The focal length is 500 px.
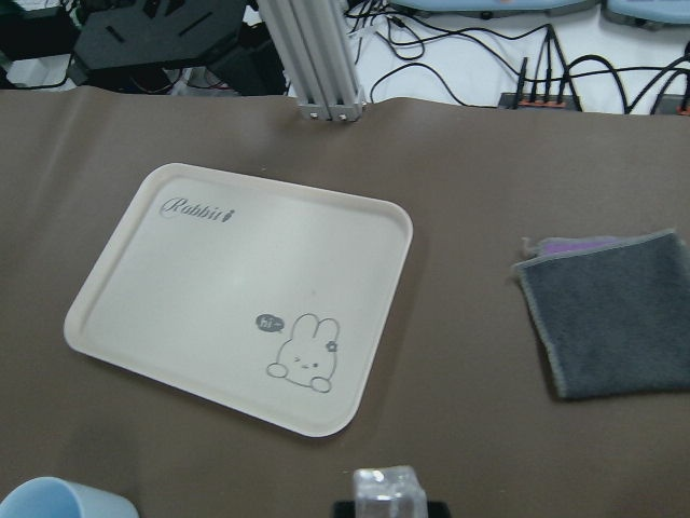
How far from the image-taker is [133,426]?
438mm

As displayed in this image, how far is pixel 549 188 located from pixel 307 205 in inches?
8.99

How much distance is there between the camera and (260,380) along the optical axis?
43.0 cm

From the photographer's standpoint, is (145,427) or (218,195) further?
(218,195)

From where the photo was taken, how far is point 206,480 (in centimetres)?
40.3

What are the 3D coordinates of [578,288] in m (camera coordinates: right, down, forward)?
(0.185, 0.025, 0.398)

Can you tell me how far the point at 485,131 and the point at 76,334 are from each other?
1.476 ft

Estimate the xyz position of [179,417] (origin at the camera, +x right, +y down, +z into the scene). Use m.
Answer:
(-0.145, 0.138, 0.432)

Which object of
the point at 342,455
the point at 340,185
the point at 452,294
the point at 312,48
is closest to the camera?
the point at 342,455

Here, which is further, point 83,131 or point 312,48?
point 83,131

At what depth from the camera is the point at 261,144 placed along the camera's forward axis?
1.809ft

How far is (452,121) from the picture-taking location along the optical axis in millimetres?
508

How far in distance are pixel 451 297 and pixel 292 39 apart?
0.27 m

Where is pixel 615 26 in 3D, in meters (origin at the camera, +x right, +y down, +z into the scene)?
(0.353, -0.303, 0.653)

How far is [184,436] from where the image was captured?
424mm

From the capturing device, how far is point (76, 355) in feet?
1.58

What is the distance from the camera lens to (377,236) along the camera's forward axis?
1.532ft

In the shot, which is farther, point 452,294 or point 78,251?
point 78,251

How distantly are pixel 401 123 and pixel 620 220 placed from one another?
22.8cm

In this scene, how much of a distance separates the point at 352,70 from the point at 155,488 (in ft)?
1.35

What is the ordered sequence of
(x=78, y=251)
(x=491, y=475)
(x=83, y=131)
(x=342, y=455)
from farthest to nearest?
(x=83, y=131) → (x=78, y=251) → (x=342, y=455) → (x=491, y=475)

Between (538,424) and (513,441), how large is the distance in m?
0.02

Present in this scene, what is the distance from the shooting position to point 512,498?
1.155ft
